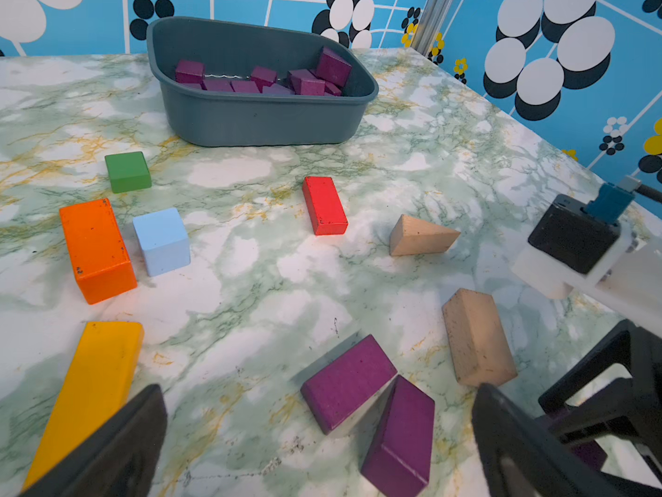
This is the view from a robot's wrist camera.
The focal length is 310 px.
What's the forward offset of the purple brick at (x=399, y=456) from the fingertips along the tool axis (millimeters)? 37 millimeters.
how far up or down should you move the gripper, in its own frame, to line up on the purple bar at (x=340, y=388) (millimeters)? 88 millimeters down.
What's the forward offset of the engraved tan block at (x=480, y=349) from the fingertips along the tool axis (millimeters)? 96 millimeters.
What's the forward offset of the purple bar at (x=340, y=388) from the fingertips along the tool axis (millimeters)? 69 millimeters.
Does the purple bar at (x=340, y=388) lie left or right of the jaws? Right.
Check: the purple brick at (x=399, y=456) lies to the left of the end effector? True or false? False.
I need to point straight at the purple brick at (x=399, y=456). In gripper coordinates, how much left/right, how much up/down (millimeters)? 47 millimeters to the right, then 97 millimeters down.
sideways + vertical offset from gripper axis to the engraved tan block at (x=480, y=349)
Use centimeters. 11.7 centimeters to the right, then 8.6 centimeters down.
